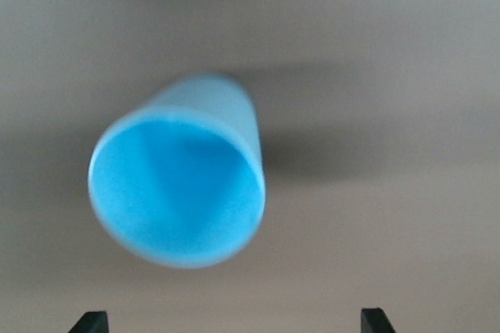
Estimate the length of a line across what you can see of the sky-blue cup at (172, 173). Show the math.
Real size ≈ 7.7 cm
Endpoints: (89, 184), (261, 163)
Size in the image = sqrt((261 - 89)^2 + (184 - 163)^2) = 173 px
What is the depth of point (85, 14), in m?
0.229
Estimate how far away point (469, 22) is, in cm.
22.0
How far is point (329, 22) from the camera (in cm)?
22.4
